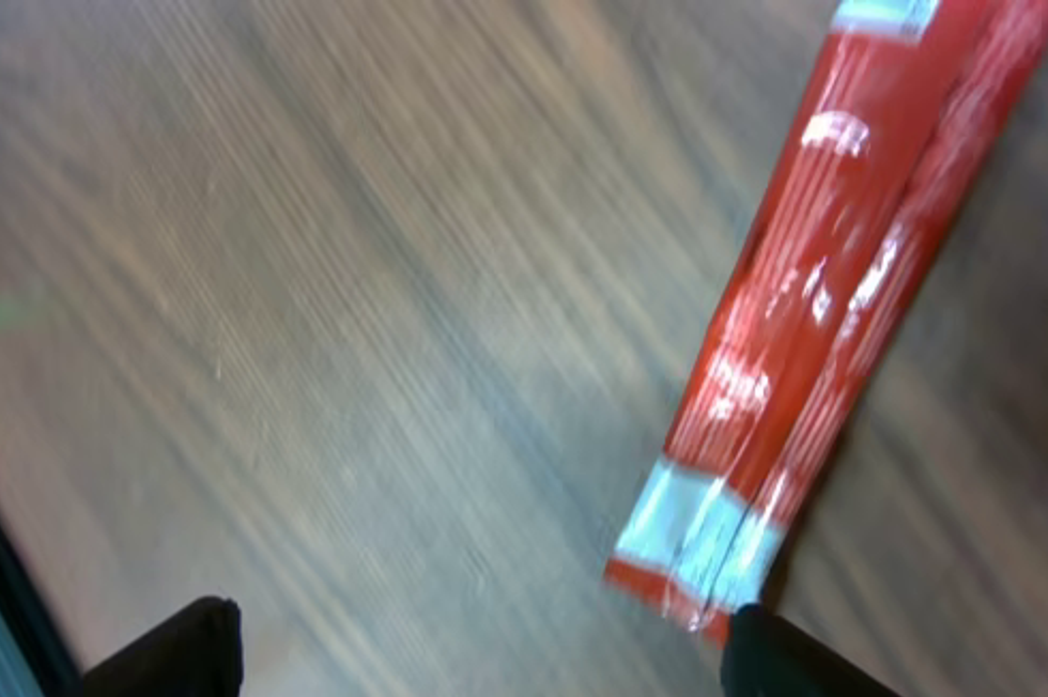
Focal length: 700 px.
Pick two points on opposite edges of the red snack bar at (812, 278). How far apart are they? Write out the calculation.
True span ≈ 2.8 cm
Opposite edges: (747, 244), (895, 322)
Span in the image = √((895 - 747)² + (322 - 244)²) = 167 px
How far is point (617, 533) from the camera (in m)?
0.161
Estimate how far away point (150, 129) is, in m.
0.223
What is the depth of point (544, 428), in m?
0.166
